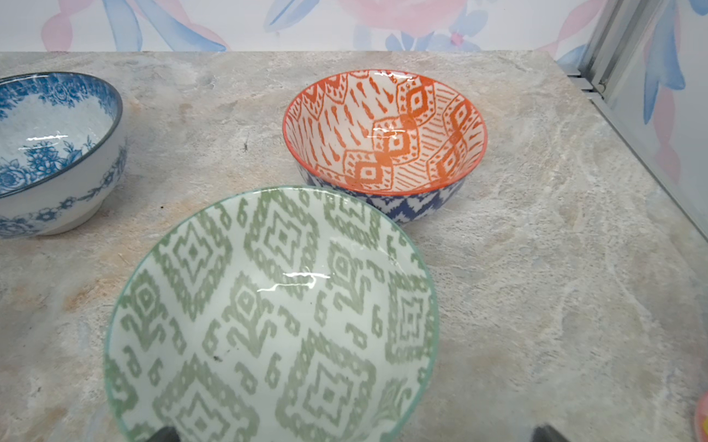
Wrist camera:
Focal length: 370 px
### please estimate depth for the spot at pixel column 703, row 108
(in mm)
321 mm

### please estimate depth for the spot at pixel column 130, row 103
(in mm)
327 mm

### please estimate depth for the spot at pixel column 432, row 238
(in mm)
231 mm

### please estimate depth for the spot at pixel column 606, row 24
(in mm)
396 mm

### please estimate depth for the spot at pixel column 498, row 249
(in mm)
227 mm

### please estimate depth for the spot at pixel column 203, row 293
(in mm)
169 mm

